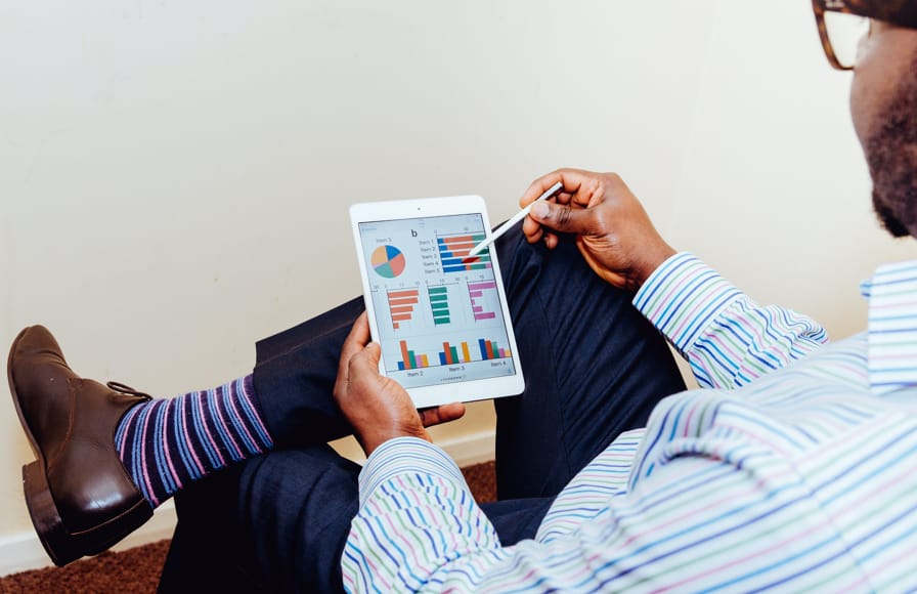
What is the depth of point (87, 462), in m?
0.804
